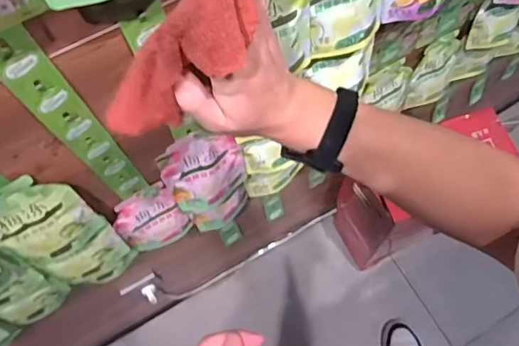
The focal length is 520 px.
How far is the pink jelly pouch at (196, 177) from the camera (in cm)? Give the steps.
Edge pixels: (165, 187), (240, 150)
Actual size ≈ 13.2 cm
Apparent size = √((240 - 165)² + (187 - 150)²) = 84 px
Depth = focal length × actual size / apparent size = 520 × 13.2 / 84 = 81.7 cm
